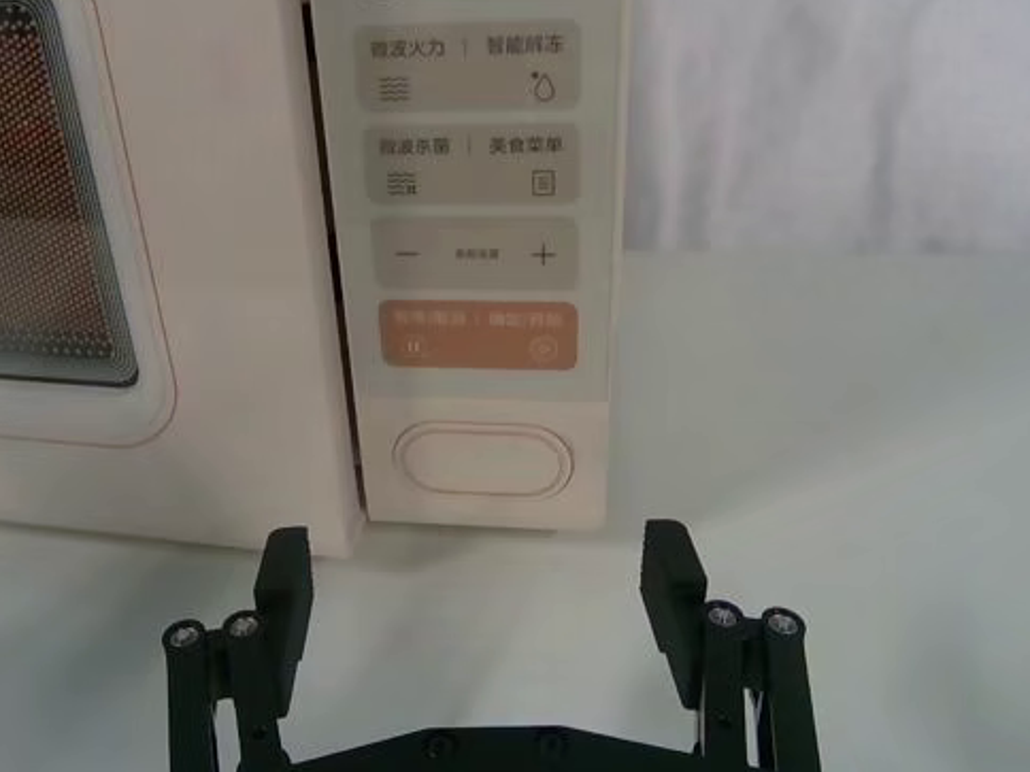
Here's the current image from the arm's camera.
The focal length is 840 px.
Q1. How far away from the viewer does the orange key sit? Tell me briefly.
A1. It's 24.7 centimetres away.

Q2. How far away from the viewer does the button sit? Tell me briefly.
A2. It's 26.7 centimetres away.

Q3. How far away from the viewer does the control panel sit? Tell me briefly.
A3. It's 22.6 centimetres away.

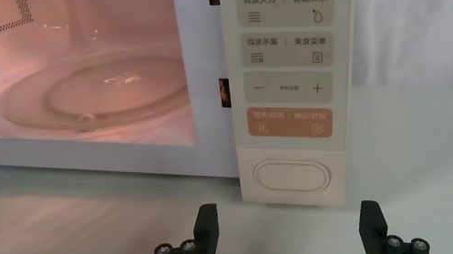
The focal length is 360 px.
Q4. How far away from the viewer does the button sit? Tell me briefly.
A4. It's 26.7 centimetres away.

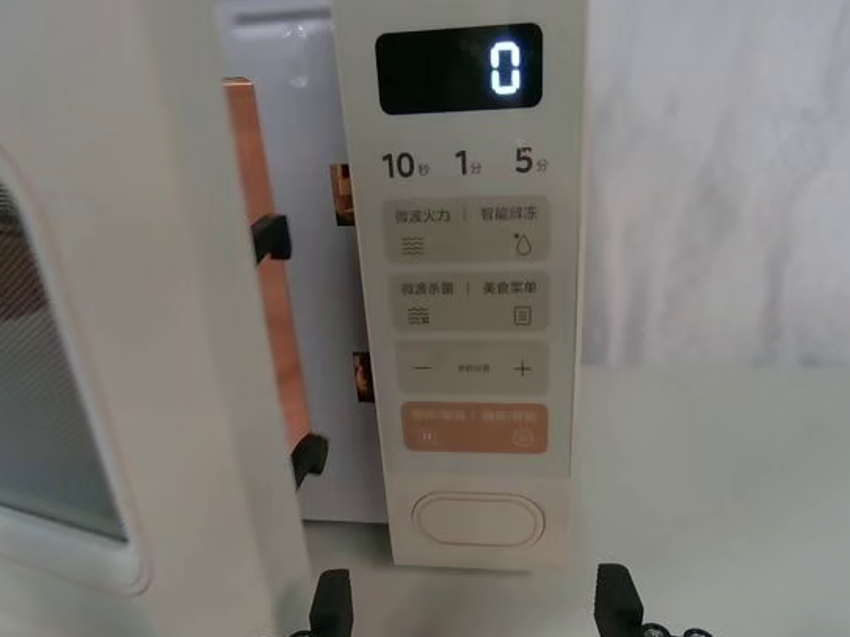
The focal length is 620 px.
Q5. How far away from the viewer does the button sit? Tell me briefly.
A5. It's 26.6 centimetres away.

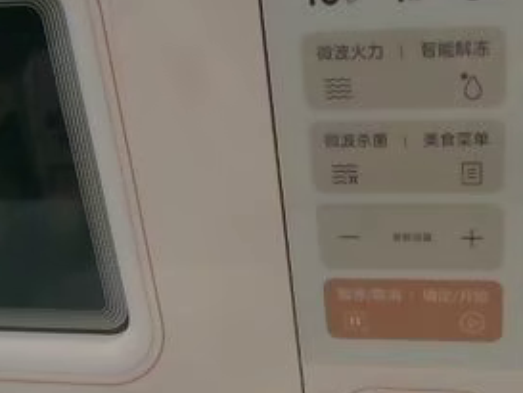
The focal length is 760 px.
Q6. How far away from the viewer does the orange key sit? Tell me briefly.
A6. It's 24.7 centimetres away.

